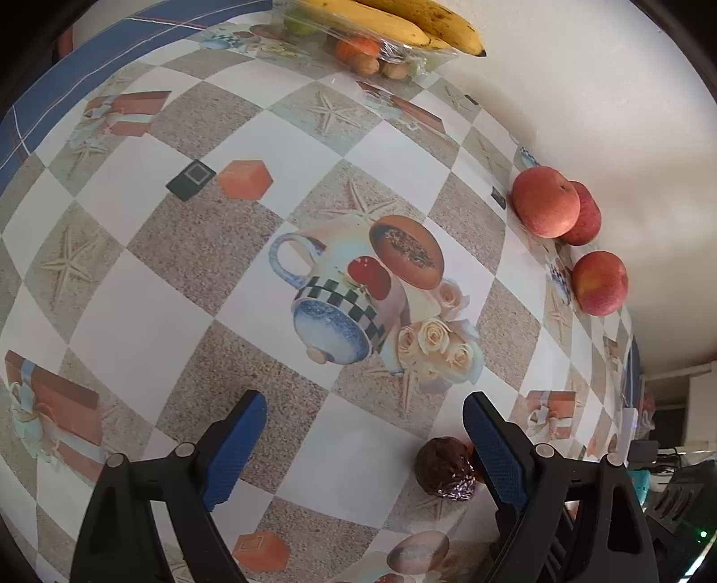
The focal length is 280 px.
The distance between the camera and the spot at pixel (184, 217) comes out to 10.9cm.
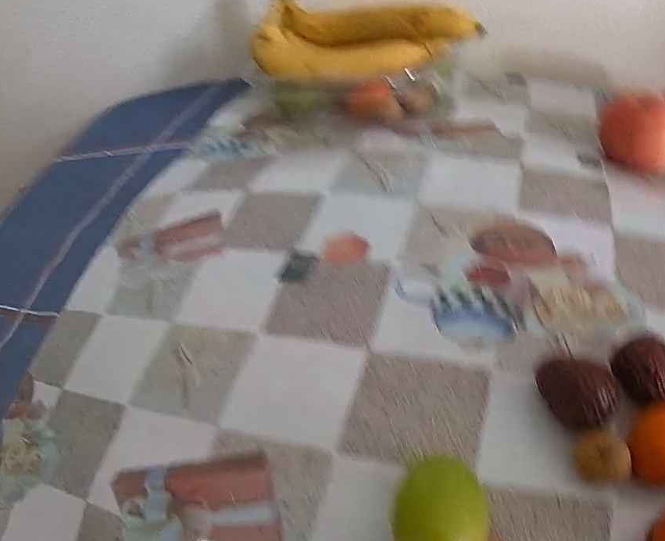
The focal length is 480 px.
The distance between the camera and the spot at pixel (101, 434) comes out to 23.9cm.
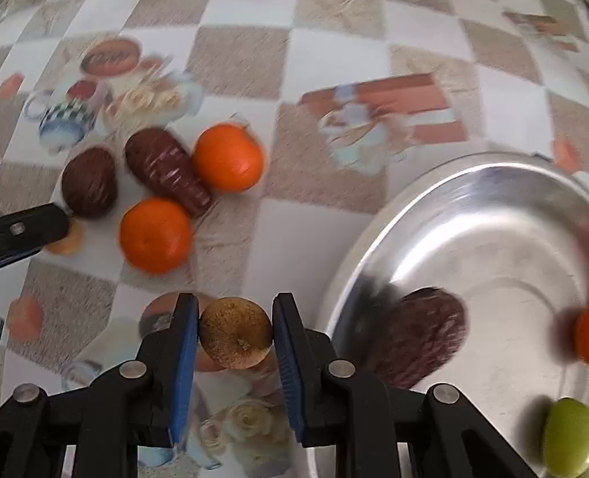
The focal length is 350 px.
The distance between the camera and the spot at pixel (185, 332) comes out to 9.4cm.
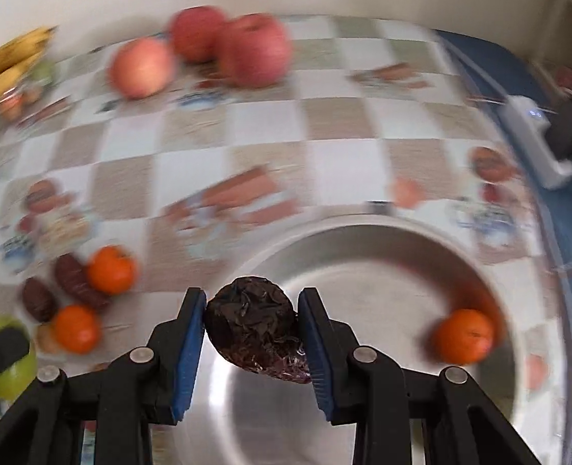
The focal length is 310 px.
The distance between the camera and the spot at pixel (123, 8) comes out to 30.5cm.
